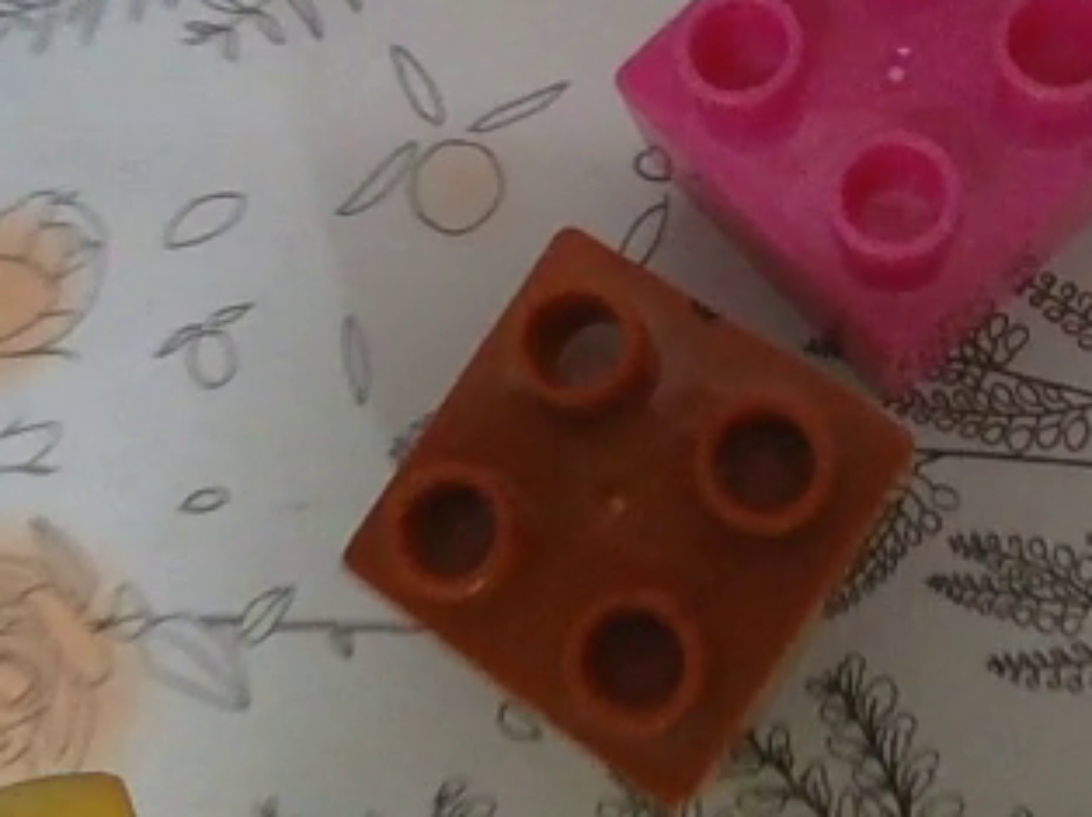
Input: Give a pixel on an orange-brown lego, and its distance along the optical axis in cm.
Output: x=634, y=509, 9.8 cm
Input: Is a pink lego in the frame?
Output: Yes
